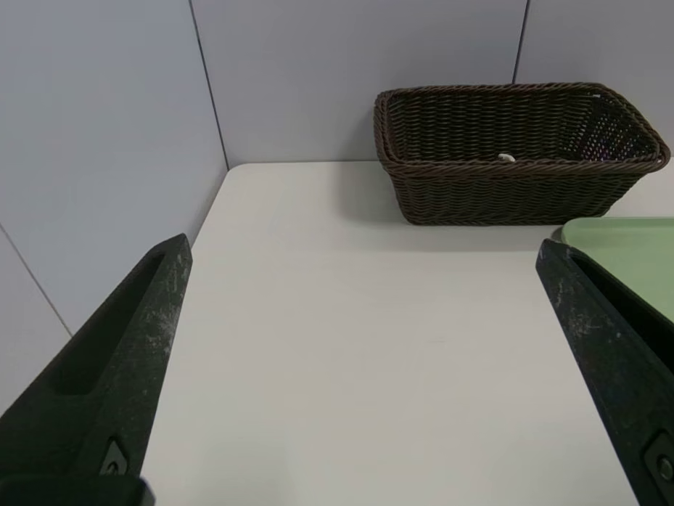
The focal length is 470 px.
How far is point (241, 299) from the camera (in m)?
0.49
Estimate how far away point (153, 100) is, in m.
0.48
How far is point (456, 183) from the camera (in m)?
0.49
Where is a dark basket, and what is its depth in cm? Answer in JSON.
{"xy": [583, 144], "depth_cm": 59.9}
